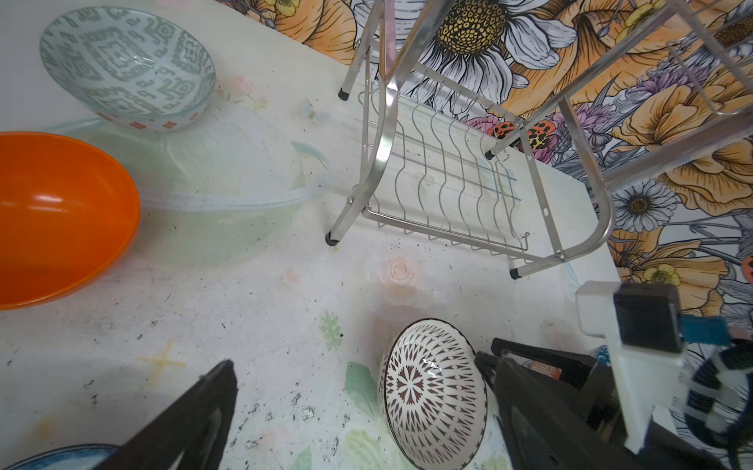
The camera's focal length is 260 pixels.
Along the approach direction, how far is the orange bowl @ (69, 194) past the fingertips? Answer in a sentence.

Along the gripper's pointing direction, the orange bowl @ (69, 194) lies ahead of the fingertips by 13.1 cm.

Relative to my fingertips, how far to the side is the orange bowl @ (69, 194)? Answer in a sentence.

The left/right displacement of the orange bowl @ (69, 194) relative to the tool tip is 22.4 cm left.

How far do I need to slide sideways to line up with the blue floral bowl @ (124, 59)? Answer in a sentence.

The left/right gap between the gripper fingers and the blue floral bowl @ (124, 59) measures 23.8 cm left.

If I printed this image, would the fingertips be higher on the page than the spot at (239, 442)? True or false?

True.

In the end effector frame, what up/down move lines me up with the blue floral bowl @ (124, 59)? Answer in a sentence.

In end-effector coordinates, the vertical delta from the gripper's pointing axis to the blue floral bowl @ (124, 59) is 10.9 cm up.

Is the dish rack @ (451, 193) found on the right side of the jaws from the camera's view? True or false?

True

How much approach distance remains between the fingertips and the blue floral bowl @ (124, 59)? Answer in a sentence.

The approach depth from the fingertips to the blue floral bowl @ (124, 59) is about 24.6 cm.

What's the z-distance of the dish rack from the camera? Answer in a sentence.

The camera is separated from the dish rack by 43.8 cm.

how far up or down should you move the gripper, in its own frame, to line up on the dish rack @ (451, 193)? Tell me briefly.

It's 6.2 cm down in the gripper's frame.

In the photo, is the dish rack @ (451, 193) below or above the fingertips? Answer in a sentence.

The dish rack @ (451, 193) appears above the fingertips in the photo.

